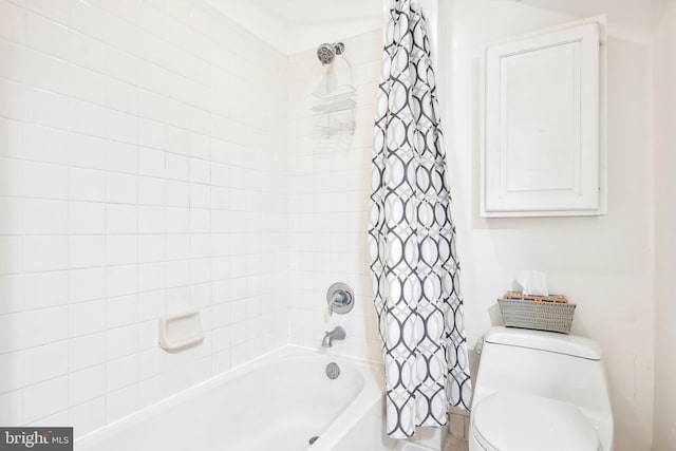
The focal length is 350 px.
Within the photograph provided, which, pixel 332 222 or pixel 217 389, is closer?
pixel 217 389

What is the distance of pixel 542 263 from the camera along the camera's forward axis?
168cm

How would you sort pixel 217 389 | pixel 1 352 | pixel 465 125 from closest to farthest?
pixel 1 352 < pixel 217 389 < pixel 465 125

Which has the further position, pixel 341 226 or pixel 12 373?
pixel 341 226

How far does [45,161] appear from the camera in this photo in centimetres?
108

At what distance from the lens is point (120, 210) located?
1.26 meters

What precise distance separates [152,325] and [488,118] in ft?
5.79

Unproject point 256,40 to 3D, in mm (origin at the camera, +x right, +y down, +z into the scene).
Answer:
(-444, -1002, 1902)

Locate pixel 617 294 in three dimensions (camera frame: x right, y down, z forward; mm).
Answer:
(1235, 304, 1552)

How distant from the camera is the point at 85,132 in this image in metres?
1.17

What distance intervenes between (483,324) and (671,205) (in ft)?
2.99

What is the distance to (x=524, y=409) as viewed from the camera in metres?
1.31

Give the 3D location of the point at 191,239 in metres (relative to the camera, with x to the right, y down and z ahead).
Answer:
(-0.64, 0.06, 1.53)

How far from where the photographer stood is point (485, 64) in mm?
1750

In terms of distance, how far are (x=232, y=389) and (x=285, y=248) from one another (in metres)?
0.81

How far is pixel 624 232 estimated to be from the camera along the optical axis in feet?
5.03

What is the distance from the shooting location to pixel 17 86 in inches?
40.3

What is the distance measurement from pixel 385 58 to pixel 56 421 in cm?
183

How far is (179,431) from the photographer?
4.57 feet

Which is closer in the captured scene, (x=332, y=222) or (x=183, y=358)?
(x=183, y=358)

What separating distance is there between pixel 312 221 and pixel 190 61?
1008 millimetres

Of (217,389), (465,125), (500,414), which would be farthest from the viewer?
(465,125)

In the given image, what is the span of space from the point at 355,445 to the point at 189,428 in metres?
0.68
